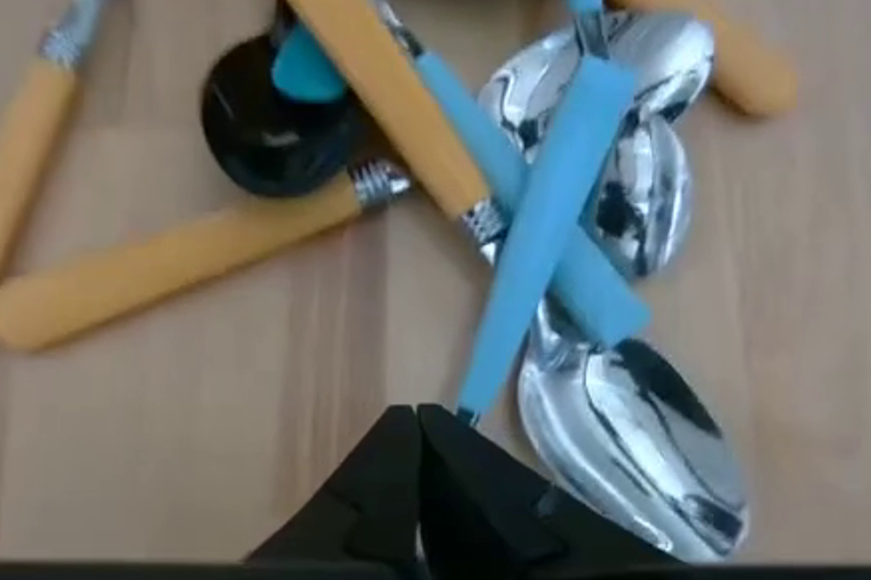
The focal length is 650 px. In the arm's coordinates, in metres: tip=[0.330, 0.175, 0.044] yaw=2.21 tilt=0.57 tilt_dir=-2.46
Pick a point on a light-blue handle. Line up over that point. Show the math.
Light-blue handle: pixel (477, 399)
Where the gripper would land: (398, 435)
Offset right in the image ~ 0.017 m
Offset up in the image ~ 0.008 m
Image right, in the arm's axes = (cos(yaw), sin(yaw)) = (cos(2.21), sin(2.21)) = (-0.597, 0.803)
Image up, in the arm's axes = (-sin(yaw), cos(yaw)) = (-0.803, -0.597)
Move = offset right * image right + offset up * image up = 0.017 * (-0.597, 0.803) + 0.008 * (-0.803, -0.597) = (-0.017, 0.009) m
Target = tip + move = (0.330, 0.175) + (-0.017, 0.009) = (0.313, 0.184) m
Length of the move = sqrt((-0.017)**2 + 0.009**2) = 0.019 m
Already lined up (within 0.02 m)? 0.019 < 0.02, so yes
